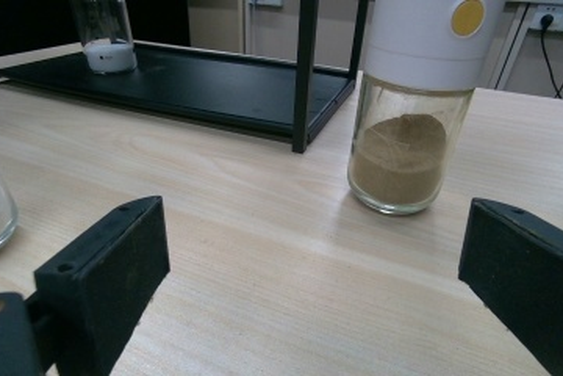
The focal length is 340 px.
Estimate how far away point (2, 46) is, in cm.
91.8
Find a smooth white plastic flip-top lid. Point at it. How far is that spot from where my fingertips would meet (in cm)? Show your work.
Where the fingertips would meet: pixel (307, 208), depth ≈ 11.2 cm
Smooth white plastic flip-top lid: pixel (432, 35), depth ≈ 15.2 cm
Forward = object depth - fingertip depth = 15.2 - 11.2 = 4.0 cm
Right of the fingertips ≈ 5.9 cm
Down from the fingertips ≈ -7.5 cm
Total distance = √(forward² + right² + down²) = √(4.0² + 5.9² + (-7.5)²) = 10.3 cm
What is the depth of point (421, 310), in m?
0.157
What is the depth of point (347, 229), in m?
0.204
